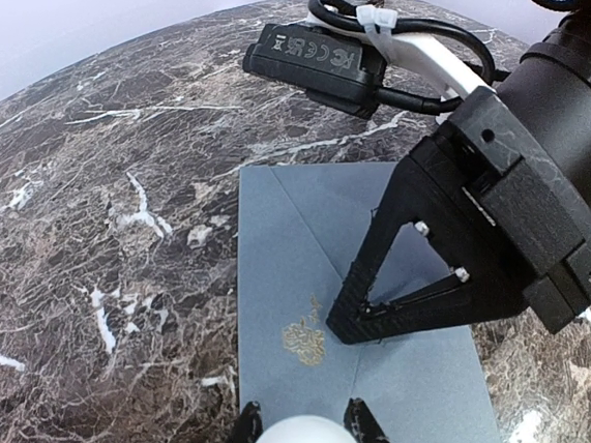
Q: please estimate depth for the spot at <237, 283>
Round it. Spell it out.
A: Seventeen centimetres
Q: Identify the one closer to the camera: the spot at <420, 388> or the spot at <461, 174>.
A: The spot at <461, 174>
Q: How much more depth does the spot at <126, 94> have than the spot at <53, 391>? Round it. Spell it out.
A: Seventeen centimetres
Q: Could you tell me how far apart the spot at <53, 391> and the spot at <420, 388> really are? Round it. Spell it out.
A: Seventeen centimetres
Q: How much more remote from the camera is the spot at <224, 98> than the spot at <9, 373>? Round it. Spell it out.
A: Sixteen centimetres
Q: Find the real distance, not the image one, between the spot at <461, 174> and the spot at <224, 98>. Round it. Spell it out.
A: Twenty-four centimetres
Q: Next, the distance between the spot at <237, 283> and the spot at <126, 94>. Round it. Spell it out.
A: Twenty-four centimetres
